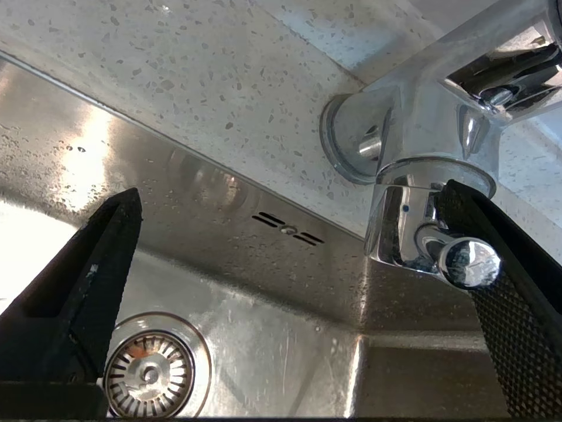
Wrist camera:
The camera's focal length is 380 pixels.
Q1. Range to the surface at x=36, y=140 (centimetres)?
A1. Its depth is about 20.2 centimetres.

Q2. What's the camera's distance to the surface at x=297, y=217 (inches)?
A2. I'd estimate 8.5 inches.

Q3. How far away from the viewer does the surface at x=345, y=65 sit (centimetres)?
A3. Looks like 24.6 centimetres.

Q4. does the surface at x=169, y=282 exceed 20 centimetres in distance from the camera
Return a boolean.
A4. true

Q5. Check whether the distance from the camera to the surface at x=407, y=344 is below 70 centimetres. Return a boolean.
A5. true

